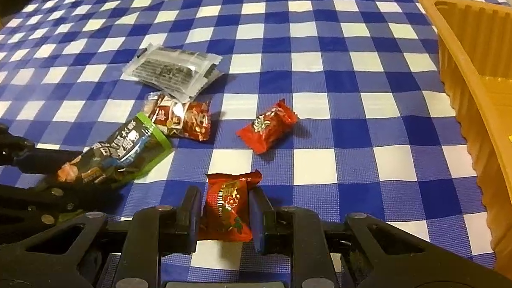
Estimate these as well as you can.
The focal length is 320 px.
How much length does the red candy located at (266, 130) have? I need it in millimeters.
37mm
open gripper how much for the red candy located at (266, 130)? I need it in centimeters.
2.0cm
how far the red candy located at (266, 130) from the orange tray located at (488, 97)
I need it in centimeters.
14.0cm
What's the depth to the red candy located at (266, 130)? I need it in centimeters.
20.5cm
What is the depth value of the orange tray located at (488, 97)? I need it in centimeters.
12.7cm
